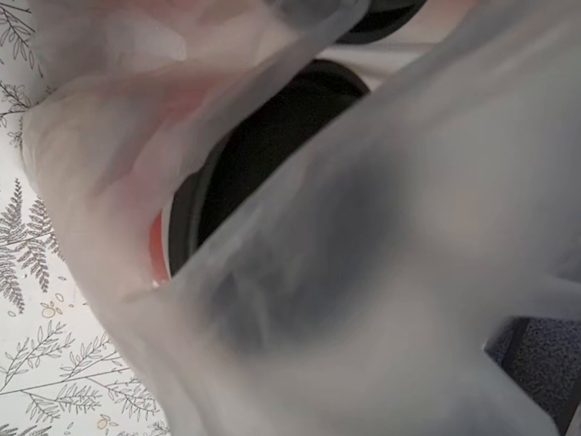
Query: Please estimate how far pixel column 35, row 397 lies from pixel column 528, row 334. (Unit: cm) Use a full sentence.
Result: Pixel column 35, row 397 and pixel column 528, row 334 sit about 68.5 cm from each other.
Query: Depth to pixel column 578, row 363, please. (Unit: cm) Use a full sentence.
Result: Pixel column 578, row 363 sits 72.3 cm from the camera.
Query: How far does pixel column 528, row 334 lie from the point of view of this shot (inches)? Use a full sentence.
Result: The distance between the lens and pixel column 528, row 334 is 30.1 in.
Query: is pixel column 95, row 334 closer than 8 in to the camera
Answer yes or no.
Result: No.
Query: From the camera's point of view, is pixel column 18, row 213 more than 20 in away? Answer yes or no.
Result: No.
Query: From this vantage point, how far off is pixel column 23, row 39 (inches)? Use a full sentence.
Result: The distance from the camera to pixel column 23, row 39 is 9.0 in.
